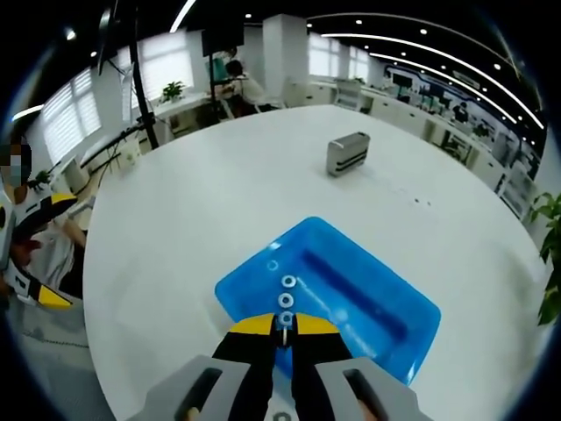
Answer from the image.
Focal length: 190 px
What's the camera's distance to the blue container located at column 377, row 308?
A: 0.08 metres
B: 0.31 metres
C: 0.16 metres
C
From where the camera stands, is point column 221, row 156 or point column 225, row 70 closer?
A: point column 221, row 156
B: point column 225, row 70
A
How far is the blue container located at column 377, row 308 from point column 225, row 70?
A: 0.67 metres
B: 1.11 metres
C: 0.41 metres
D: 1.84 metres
D
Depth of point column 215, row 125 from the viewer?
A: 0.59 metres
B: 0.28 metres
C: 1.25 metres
A
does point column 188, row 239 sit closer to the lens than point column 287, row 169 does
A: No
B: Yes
B
